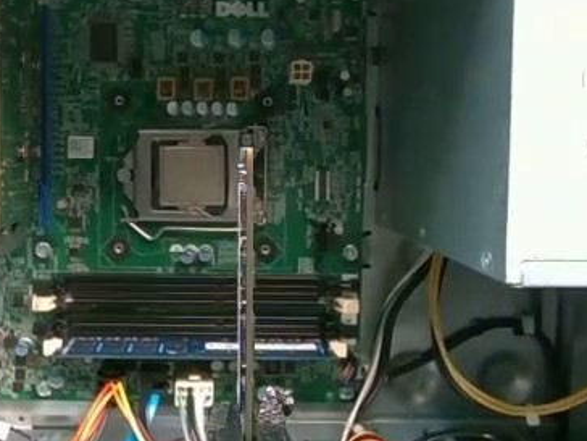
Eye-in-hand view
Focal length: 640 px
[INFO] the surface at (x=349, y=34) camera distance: 32.5 centimetres
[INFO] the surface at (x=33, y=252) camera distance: 31.5 centimetres
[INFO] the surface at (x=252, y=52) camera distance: 31.8 centimetres
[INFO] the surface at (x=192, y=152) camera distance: 31.5 centimetres
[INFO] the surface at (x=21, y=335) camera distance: 31.9 centimetres
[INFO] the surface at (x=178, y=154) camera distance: 31.4 centimetres
